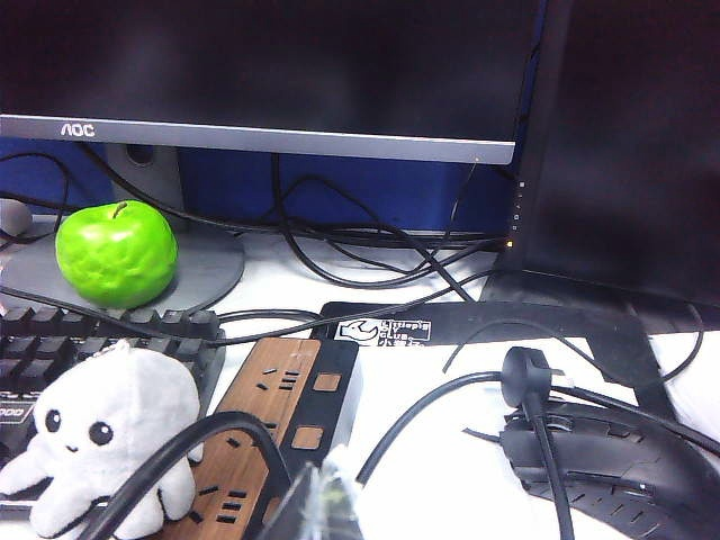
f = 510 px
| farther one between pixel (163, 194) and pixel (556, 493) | Pixel (163, 194) |
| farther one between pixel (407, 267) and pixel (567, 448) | Pixel (407, 267) |
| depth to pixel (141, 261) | 362 mm |
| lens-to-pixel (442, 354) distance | 373 mm |
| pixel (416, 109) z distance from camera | 354 mm |
